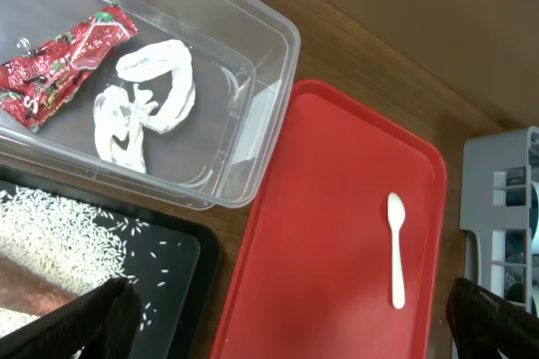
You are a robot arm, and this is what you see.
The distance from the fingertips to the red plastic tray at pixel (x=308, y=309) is 310 mm.
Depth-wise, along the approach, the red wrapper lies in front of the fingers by 213 mm.
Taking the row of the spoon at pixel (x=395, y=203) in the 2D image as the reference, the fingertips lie below it.
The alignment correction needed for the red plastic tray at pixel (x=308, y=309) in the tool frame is 19 mm right and 232 mm down.
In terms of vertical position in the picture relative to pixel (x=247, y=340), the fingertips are further up.
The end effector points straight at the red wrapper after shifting 220 mm left and 28 mm up.
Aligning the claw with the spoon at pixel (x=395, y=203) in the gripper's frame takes 146 mm right and 160 mm down.
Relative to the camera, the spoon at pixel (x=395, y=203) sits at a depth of 460 mm.
